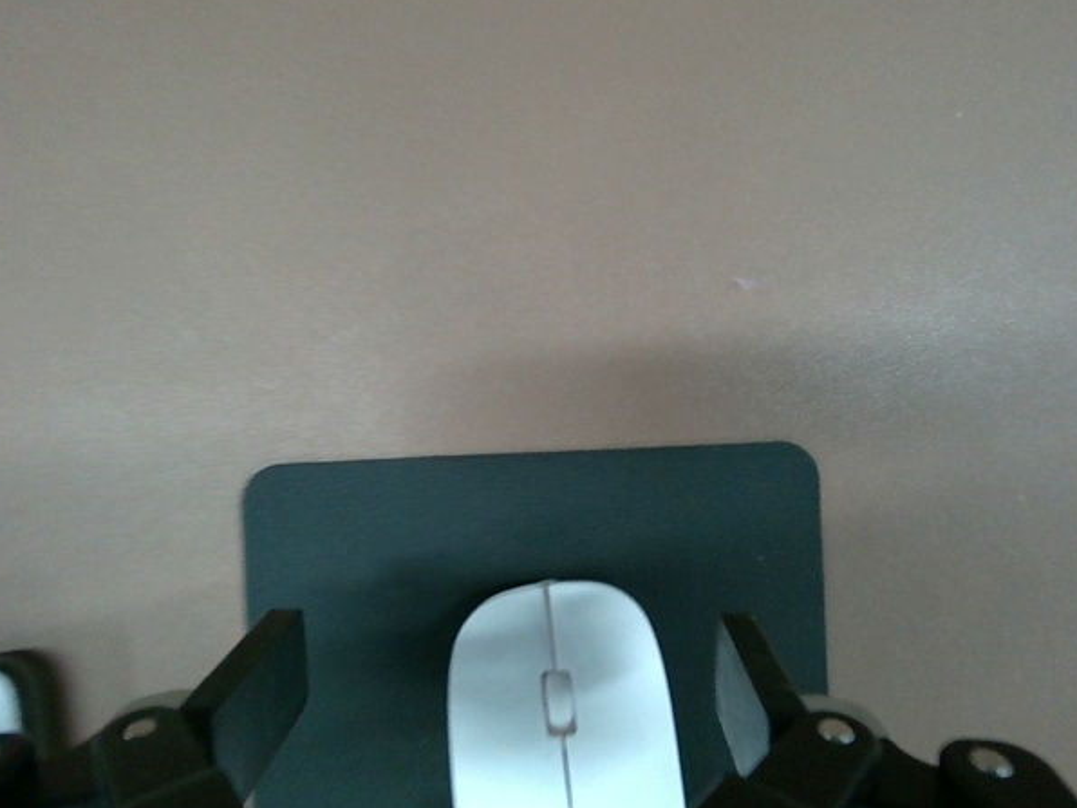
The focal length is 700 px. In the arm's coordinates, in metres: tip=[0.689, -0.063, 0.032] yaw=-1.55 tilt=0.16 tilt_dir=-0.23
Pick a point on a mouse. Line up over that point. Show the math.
Mouse: pixel (559, 698)
Spot straight below the gripper: (512, 631)
Error right in the picture ≈ 0.012 m
Error up in the picture ≈ -0.015 m
Picture right, in the arm's axes = (cos(yaw), sin(yaw)) = (cos(-1.55), sin(-1.55)) = (0.021, -1.000)
Picture up, in the arm's axes = (-sin(yaw), cos(yaw)) = (1.000, 0.021)
Move = error right × picture right + error up × picture up = 0.012 × (0.021, -1.000) + (-0.015) × (1.000, 0.021) = (-0.015, -0.012) m
Goal = tip + move = (0.689, -0.063) + (-0.015, -0.012) = (0.674, -0.075) m
Length of the move = √((-0.015)² + (-0.012)²) = 0.019 m
Lined up already (within 0.02 m)? 0.019 < 0.02, so yes
